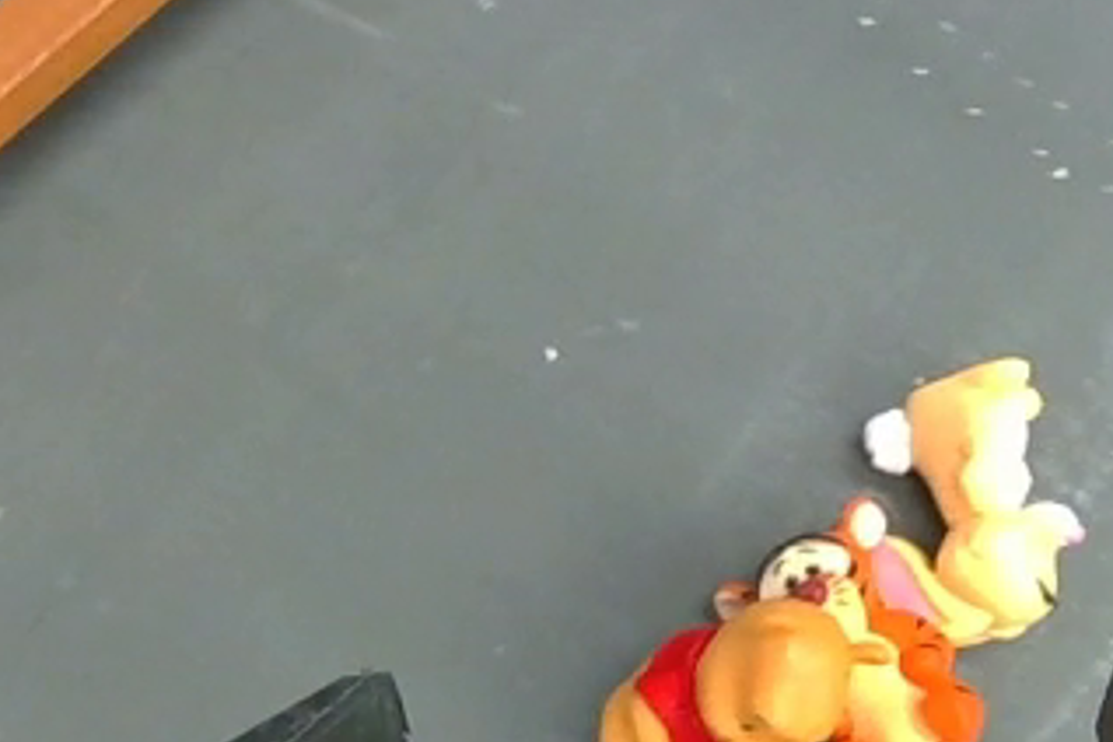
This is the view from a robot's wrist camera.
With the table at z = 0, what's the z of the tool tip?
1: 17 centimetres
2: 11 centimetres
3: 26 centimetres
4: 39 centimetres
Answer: 2: 11 centimetres
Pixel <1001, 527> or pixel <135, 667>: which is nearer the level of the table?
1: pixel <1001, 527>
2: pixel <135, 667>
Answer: 2: pixel <135, 667>
